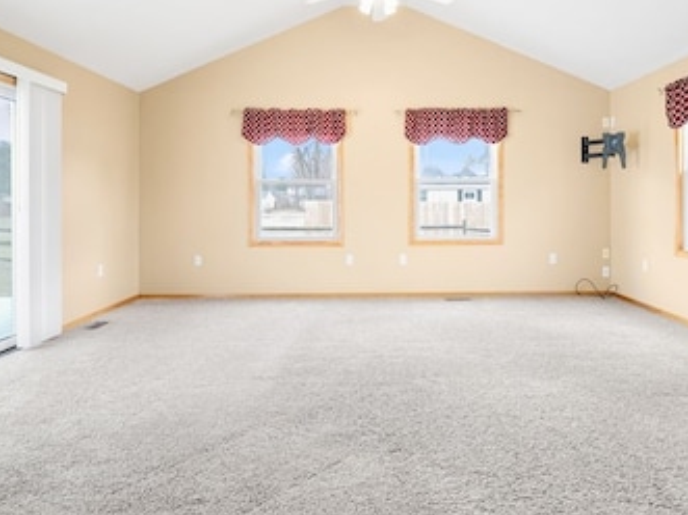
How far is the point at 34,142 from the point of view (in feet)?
14.0

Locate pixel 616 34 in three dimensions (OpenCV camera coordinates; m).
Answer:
(2.49, -2.04, 4.63)

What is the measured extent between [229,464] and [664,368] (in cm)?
278

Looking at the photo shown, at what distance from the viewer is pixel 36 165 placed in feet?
14.2

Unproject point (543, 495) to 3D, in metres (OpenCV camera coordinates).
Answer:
(0.74, 0.86, 2.04)

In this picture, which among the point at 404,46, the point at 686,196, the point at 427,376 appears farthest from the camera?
the point at 404,46

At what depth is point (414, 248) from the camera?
6.19m

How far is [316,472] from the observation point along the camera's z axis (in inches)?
89.4

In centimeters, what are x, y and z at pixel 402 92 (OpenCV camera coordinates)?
(68, -190, 601)

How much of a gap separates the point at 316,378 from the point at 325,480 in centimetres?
124

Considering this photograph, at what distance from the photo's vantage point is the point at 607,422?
105 inches

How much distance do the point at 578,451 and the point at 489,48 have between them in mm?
4870

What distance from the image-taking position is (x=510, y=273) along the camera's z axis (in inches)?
242

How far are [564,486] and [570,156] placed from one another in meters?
4.77

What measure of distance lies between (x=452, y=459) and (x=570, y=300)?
4.06 metres

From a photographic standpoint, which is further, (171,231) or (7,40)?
(171,231)

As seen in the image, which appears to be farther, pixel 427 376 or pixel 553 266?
pixel 553 266

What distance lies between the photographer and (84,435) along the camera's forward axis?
2.70m

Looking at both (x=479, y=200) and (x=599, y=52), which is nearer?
(x=599, y=52)

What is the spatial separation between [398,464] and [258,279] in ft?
13.7

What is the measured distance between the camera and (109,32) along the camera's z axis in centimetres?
452

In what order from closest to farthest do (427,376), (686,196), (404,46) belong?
(427,376), (686,196), (404,46)

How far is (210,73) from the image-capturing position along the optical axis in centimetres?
607
